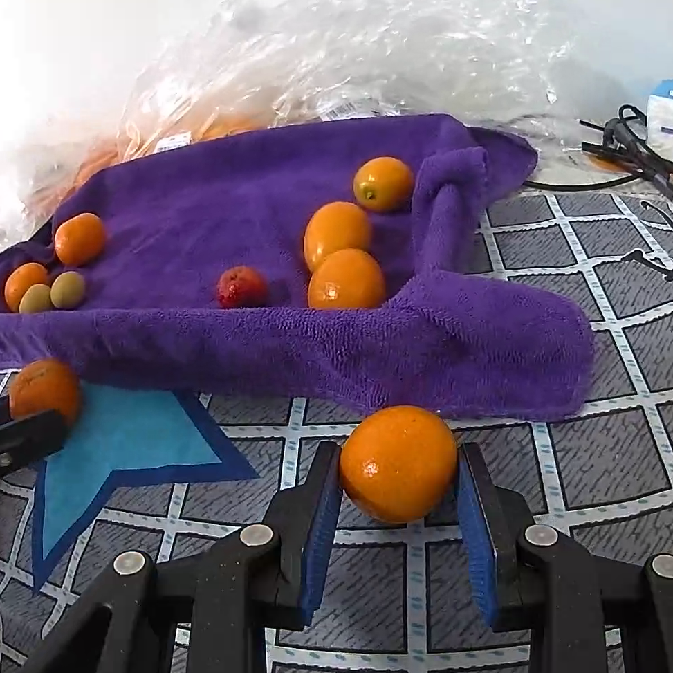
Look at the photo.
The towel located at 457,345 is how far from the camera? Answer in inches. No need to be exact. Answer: Approx. 5 inches.
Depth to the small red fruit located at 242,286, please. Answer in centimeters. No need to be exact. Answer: Approx. 18 centimeters.
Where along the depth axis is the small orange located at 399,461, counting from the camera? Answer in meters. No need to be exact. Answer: Approx. 0.10 meters.
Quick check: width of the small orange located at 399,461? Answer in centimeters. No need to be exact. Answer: Approx. 3 centimeters.
